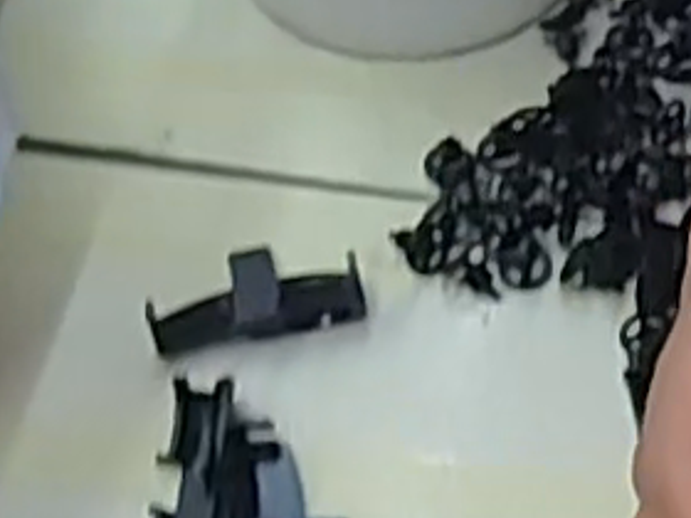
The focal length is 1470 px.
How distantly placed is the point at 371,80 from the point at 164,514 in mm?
107

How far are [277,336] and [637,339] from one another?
71mm

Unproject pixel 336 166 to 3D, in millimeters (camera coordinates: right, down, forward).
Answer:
(-2, -20, 314)

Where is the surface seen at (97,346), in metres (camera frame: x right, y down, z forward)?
(-0.048, 0.017, 0.292)

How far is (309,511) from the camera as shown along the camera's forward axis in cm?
27.1

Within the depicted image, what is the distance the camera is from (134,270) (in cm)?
30.1

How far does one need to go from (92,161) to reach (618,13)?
0.119 m

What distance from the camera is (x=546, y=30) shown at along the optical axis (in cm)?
32.3

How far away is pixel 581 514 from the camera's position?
26.5 cm

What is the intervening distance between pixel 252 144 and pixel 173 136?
1.7cm

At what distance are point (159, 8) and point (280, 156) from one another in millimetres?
52

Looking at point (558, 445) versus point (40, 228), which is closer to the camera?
point (558, 445)

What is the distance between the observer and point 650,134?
30.4cm

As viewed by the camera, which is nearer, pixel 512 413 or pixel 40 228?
pixel 512 413

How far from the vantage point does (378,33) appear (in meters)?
0.321

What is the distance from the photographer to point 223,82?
0.330 metres

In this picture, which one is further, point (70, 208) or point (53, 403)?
point (70, 208)

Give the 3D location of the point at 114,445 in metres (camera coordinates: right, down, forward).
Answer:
(-0.043, 0.035, 0.282)

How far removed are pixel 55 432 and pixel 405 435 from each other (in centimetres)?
6.6

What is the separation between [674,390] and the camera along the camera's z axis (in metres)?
0.203

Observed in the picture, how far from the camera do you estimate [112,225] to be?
0.309 meters
